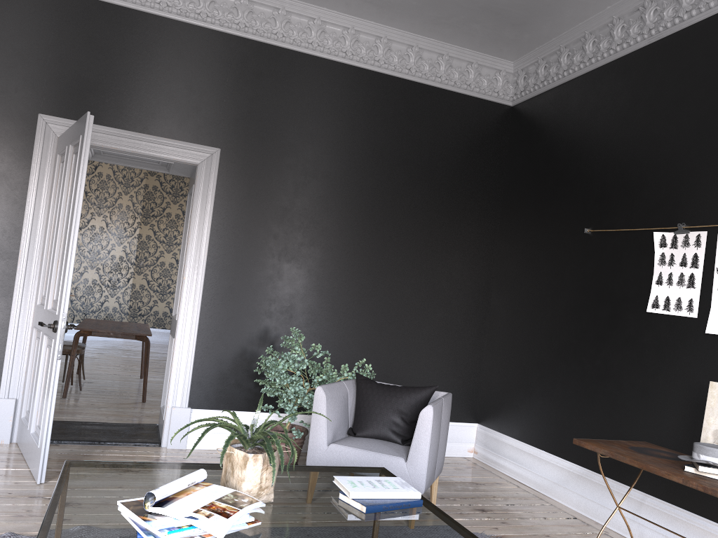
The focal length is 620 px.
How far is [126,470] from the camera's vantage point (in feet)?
8.34

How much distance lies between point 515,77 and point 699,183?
2644 mm

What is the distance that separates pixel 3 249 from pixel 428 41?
4054 mm

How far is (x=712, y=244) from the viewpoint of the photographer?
153 inches

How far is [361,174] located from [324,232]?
65 cm

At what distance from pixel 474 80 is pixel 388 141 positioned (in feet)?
3.58

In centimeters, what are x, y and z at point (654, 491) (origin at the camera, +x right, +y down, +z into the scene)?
(194, 138, 408)

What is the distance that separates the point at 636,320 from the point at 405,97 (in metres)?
2.92

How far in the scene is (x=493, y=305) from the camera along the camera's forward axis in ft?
20.2

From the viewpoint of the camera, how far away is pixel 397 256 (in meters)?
5.84

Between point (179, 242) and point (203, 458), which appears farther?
point (179, 242)

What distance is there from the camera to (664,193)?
4303 millimetres

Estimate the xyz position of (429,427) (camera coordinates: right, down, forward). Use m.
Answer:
(0.43, 0.88, 3.75)

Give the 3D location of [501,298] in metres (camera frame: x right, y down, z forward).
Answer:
(1.38, 0.17, 6.03)

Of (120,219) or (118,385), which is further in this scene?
(120,219)

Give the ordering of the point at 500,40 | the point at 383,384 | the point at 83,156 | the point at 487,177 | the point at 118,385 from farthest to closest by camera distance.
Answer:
the point at 118,385
the point at 487,177
the point at 500,40
the point at 383,384
the point at 83,156

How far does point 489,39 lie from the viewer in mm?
5694

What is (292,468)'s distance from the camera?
2.86 meters

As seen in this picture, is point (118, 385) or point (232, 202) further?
point (118, 385)

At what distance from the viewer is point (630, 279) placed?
4505mm

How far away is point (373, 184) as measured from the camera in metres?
5.76

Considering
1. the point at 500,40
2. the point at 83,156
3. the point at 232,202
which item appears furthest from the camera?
the point at 500,40

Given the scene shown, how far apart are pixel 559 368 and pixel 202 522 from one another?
3.87 meters
